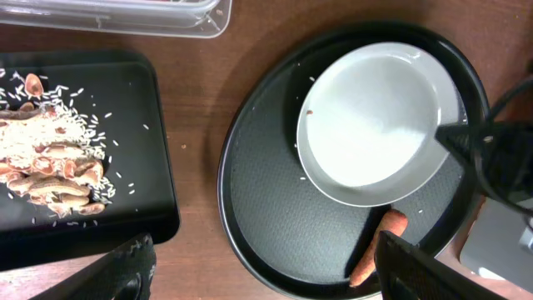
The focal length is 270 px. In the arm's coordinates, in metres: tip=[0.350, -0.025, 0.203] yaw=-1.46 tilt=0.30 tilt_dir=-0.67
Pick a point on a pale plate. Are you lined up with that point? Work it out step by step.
Pale plate: at (381, 99)
Going straight down, the gripper lands at: (227, 138)
Error right in the picture ≈ 0.185 m
Error up in the picture ≈ 0.038 m
Picture right, in the arm's axes = (cos(yaw), sin(yaw)) = (cos(-1.46), sin(-1.46)) = (0.111, -0.994)
Picture up, in the arm's axes = (-sin(yaw), cos(yaw)) = (0.994, 0.111)
Move = error right × picture right + error up × picture up = 0.185 × (0.111, -0.994) + 0.038 × (0.994, 0.111) = (0.058, -0.180) m
Goal = tip + move = (0.350, -0.025) + (0.058, -0.180) = (0.408, -0.205) m
Length of the move = √(0.058² + (-0.180)²) = 0.189 m
Lined up (within 0.02 m)? 0.189 ≥ 0.02, so no
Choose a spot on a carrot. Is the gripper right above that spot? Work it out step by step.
Carrot: at (393, 223)
Going straight down, the gripper lands at: (227, 138)
Error right in the picture ≈ 0.211 m
Error up in the picture ≈ -0.120 m
Picture right, in the arm's axes = (cos(yaw), sin(yaw)) = (cos(-1.46), sin(-1.46)) = (0.111, -0.994)
Picture up, in the arm's axes = (-sin(yaw), cos(yaw)) = (0.994, 0.111)
Move = error right × picture right + error up × picture up = 0.211 × (0.111, -0.994) + (-0.120) × (0.994, 0.111) = (-0.096, -0.223) m
Goal = tip + move = (0.350, -0.025) + (-0.096, -0.223) = (0.254, -0.248) m
Length of the move = √((-0.096)² + (-0.223)²) = 0.243 m
Lined up (within 0.02 m)? 0.243 ≥ 0.02, so no
